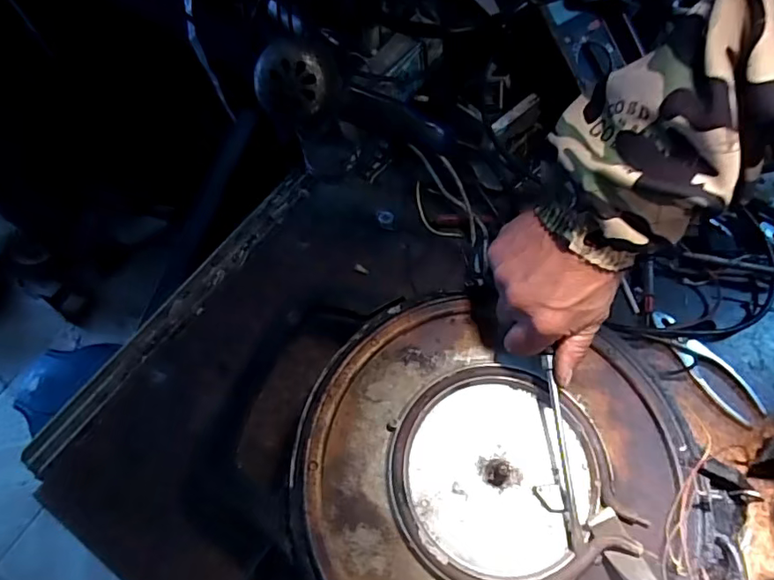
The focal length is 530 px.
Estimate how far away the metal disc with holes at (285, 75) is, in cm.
36.3
